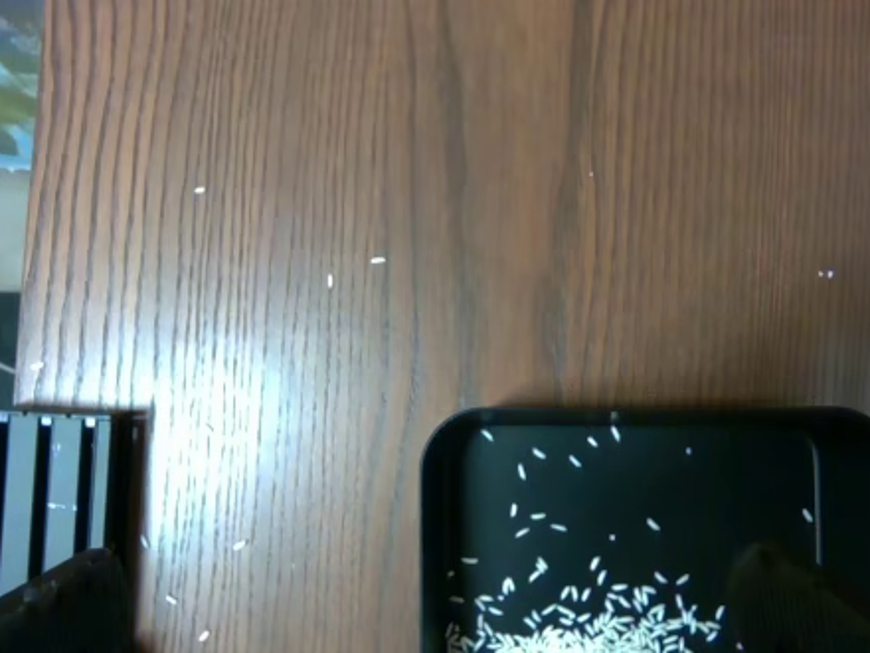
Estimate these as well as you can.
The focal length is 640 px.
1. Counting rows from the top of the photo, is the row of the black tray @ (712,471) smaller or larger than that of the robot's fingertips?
Smaller
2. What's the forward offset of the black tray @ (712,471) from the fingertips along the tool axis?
16.4 centimeters
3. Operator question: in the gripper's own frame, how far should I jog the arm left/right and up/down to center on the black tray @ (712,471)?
Right by 12.7 centimeters, then down by 10.1 centimeters
